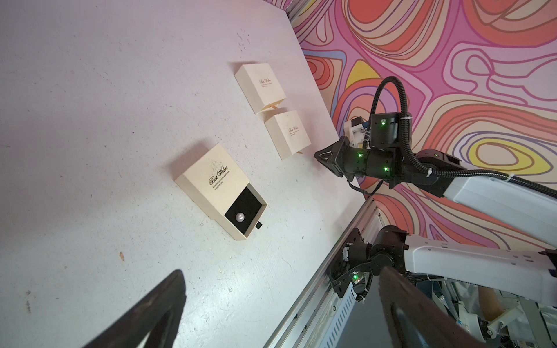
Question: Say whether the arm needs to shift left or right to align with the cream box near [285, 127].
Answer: With respect to the fingers, the cream box near [285, 127] is located on the right.

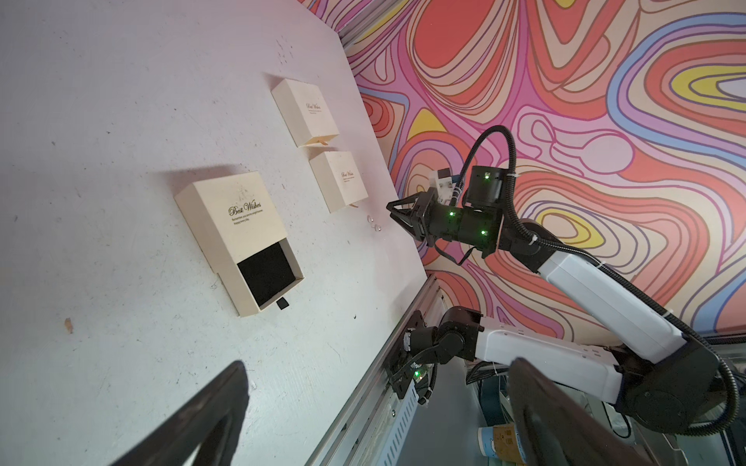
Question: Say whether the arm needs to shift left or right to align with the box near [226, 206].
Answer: With respect to the fingers, the box near [226, 206] is located on the left.

